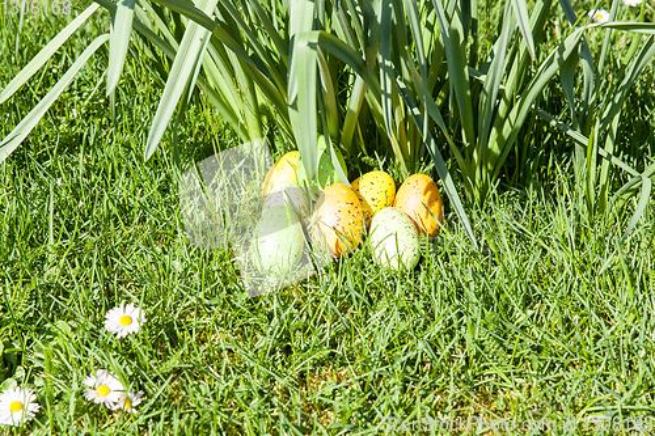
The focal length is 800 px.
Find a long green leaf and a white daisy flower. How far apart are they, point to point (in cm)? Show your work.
Long green leaf: at (438, 161), depth ≈ 56.1 cm
White daisy flower: at (125, 320), depth ≈ 52.6 cm
Offset across the image ≈ 23.6 cm
Depth offset = 56.1 - 52.6 = 3.5 cm
Distance = √(offset across the image² + depth offset²) = √(23.6² + 3.5²) = 23.9 cm
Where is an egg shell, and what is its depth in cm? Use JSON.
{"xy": [337, 220], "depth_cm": 55.9}
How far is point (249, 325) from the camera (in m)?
0.55
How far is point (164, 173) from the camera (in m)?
0.64
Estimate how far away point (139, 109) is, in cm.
69.6
